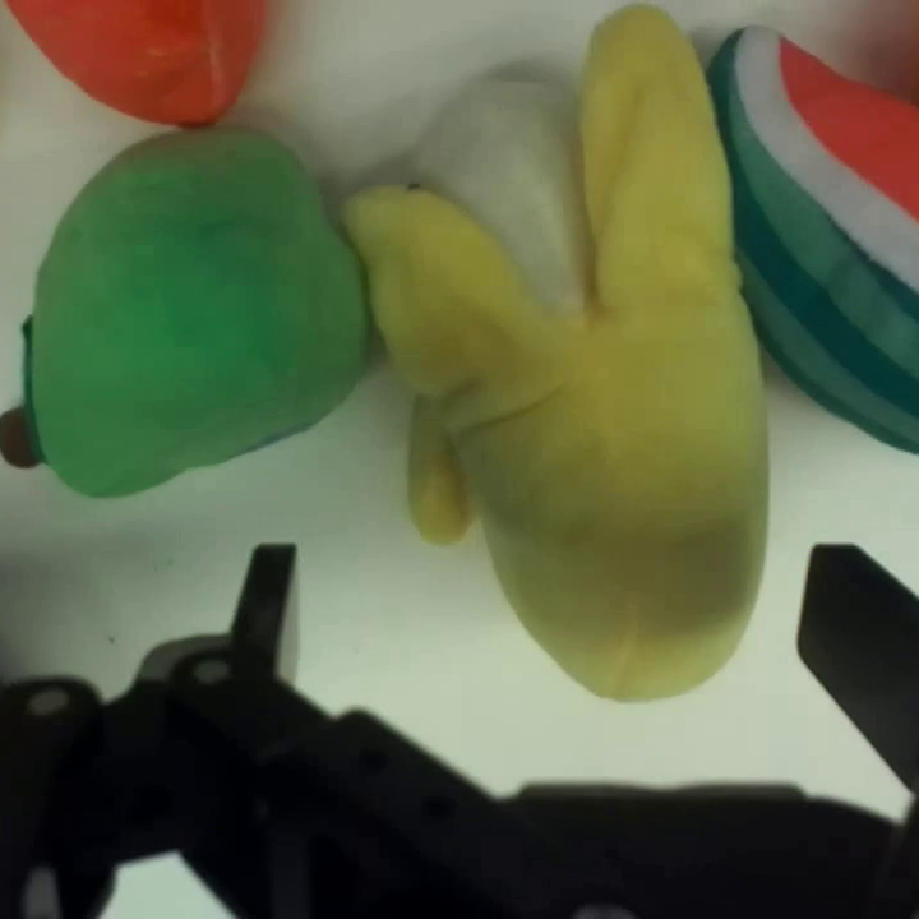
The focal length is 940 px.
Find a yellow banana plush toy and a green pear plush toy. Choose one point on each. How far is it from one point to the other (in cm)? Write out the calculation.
Yellow banana plush toy: at (548, 259), depth ≈ 16.5 cm
Green pear plush toy: at (197, 329), depth ≈ 16.0 cm
Gap across the image ≈ 6.2 cm
Depth gap = 16.5 - 16.0 = 0.5 cm
Straight-line distance = √(gap across the image² + depth gap²) = √(6.2² + 0.5²) = 6.2 cm
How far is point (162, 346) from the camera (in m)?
0.16
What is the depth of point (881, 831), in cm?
8.9
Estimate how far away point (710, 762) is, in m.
0.23
